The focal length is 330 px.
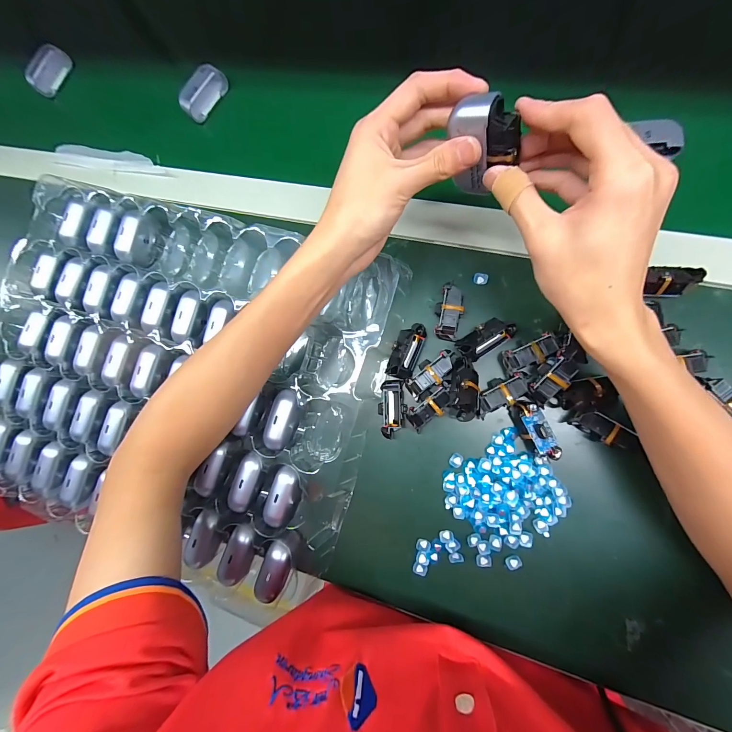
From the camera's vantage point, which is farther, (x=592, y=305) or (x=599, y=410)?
(x=599, y=410)

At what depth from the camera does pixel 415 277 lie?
32.6cm

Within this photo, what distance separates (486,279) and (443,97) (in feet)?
0.496

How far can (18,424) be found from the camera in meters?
0.361

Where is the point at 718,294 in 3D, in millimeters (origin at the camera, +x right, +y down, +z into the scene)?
(297, -60, 275)

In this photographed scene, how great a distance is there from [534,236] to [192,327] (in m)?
0.321

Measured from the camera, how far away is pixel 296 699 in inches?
7.67

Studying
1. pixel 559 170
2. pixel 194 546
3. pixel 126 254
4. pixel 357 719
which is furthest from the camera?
pixel 126 254

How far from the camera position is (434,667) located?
232mm

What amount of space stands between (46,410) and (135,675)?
12.46 inches

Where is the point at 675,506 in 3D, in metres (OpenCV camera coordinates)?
(0.228, 0.104, 0.240)

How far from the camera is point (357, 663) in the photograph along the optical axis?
0.217 meters

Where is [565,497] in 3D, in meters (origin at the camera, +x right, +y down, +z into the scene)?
(0.174, 0.115, 0.284)

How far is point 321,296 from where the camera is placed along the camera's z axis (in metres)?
0.259

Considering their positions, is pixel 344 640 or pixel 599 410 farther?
pixel 599 410

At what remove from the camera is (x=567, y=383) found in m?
0.270

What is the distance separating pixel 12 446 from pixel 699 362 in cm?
67.1

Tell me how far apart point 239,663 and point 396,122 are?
0.362 meters

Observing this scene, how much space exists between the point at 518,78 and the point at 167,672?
0.803 meters

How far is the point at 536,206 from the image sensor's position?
202mm

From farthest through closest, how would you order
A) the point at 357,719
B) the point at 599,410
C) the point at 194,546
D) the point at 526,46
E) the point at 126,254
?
1. the point at 526,46
2. the point at 126,254
3. the point at 194,546
4. the point at 599,410
5. the point at 357,719

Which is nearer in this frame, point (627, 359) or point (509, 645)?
point (627, 359)

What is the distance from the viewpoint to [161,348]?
342 mm
